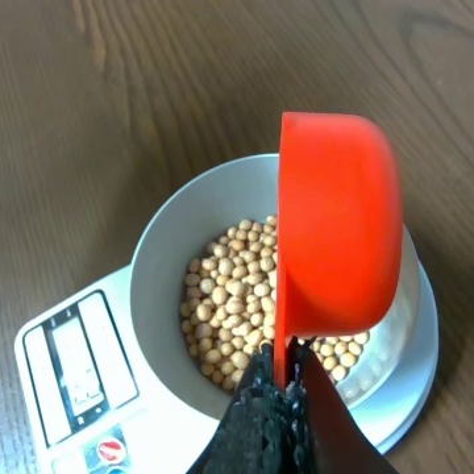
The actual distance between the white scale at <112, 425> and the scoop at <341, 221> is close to 19 centimetres.
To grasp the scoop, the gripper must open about 3 centimetres.
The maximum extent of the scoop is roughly 5 centimetres.
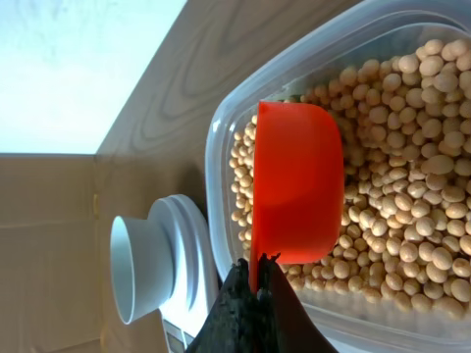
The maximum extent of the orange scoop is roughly 6 centimetres.
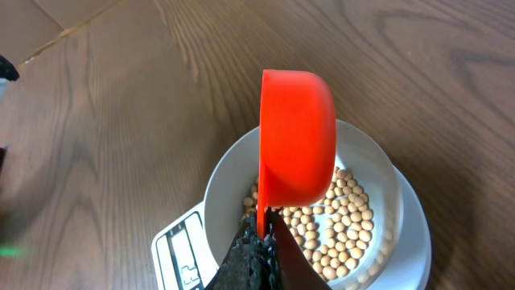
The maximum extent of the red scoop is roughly 6 centimetres.
